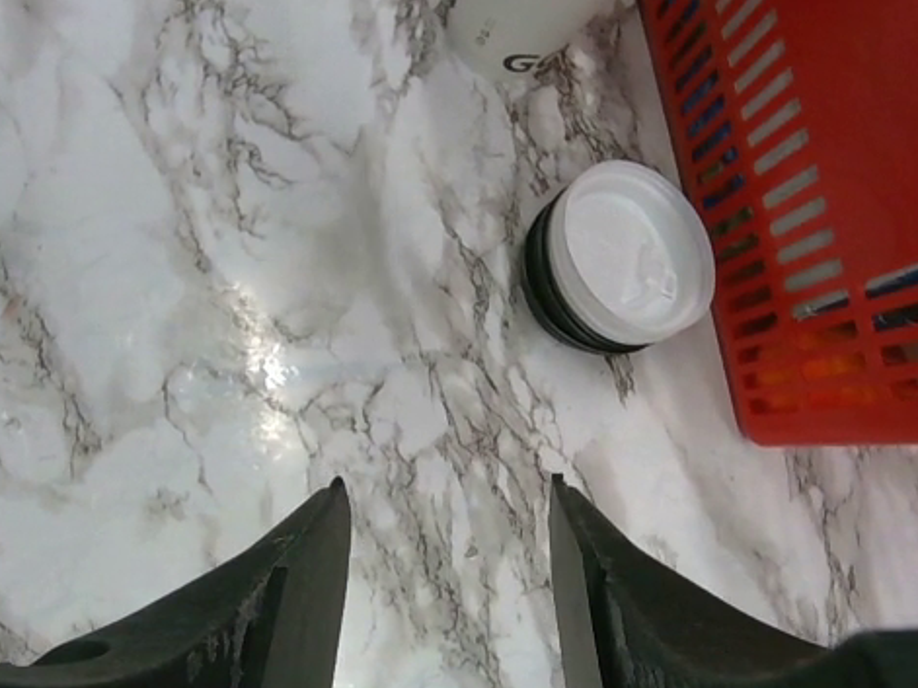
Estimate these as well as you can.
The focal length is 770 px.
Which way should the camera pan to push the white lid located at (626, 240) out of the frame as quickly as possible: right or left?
Left
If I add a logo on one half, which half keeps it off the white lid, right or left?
Left
